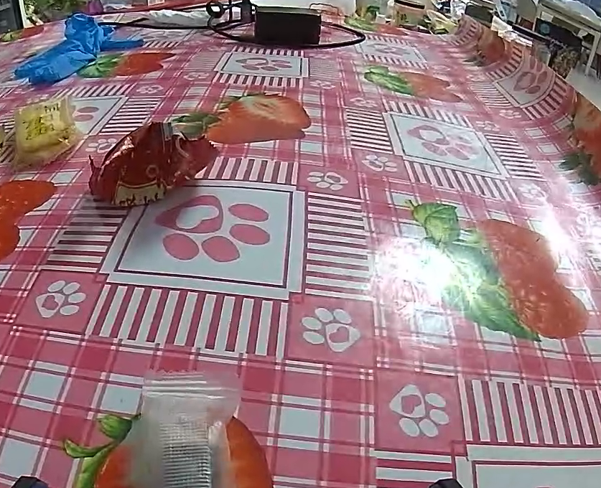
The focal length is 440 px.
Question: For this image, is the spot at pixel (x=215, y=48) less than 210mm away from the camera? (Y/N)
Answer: N

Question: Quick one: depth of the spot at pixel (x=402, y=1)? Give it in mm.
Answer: I'd estimate 1242mm.

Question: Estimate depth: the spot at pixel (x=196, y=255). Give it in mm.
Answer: 166mm or so.

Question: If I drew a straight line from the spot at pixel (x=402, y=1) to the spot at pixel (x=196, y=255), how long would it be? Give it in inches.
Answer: Around 54.7in, point to point.

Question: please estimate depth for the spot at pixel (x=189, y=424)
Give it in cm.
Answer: 10.1cm from the camera.

